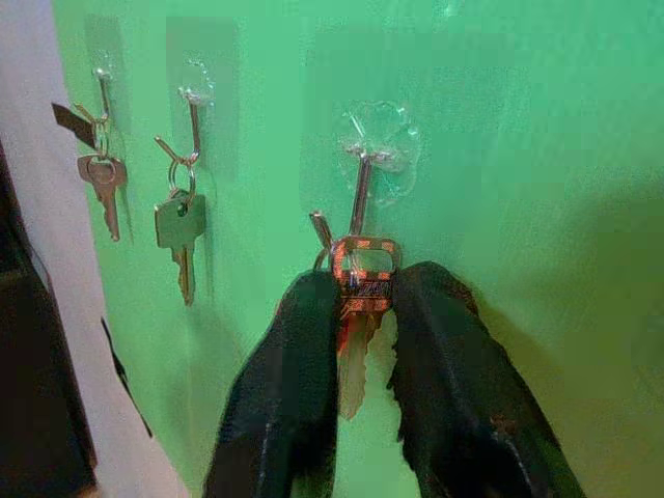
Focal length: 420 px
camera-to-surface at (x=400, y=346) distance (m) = 0.092
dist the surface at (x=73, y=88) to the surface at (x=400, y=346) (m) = 0.263
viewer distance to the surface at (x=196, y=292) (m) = 0.196
